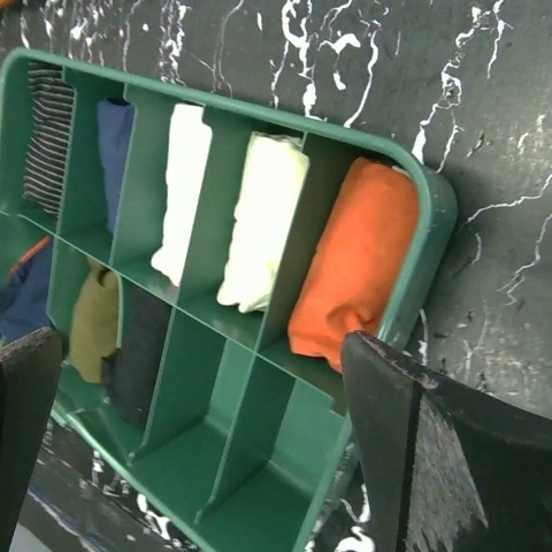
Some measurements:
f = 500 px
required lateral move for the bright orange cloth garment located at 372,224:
right
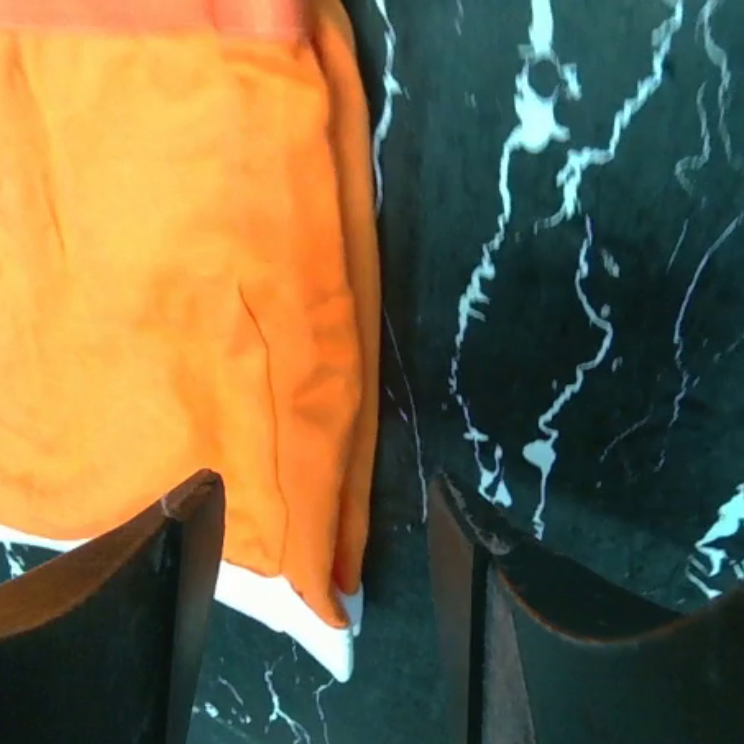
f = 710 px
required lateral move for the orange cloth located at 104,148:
left
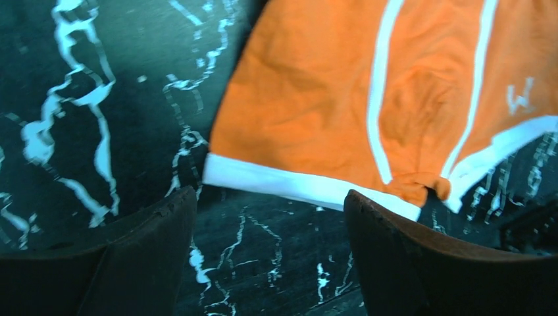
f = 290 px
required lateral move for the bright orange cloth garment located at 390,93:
right
